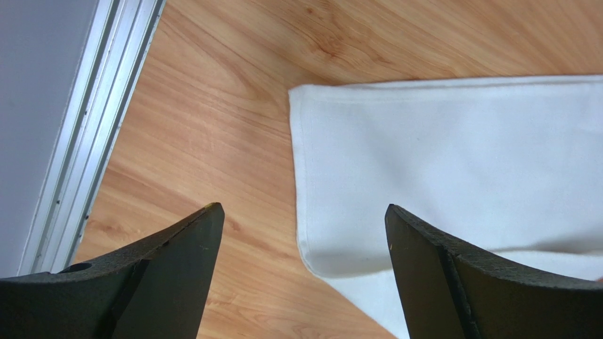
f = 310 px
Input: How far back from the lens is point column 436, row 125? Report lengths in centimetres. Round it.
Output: 25
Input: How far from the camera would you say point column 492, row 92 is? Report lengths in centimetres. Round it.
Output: 24
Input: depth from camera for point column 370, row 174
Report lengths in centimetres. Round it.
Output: 26
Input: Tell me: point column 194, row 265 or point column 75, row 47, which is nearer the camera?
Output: point column 194, row 265
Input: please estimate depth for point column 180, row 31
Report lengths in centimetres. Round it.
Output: 21
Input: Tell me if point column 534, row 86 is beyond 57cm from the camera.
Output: No
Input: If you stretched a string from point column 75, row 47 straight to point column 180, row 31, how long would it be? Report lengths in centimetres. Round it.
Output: 7
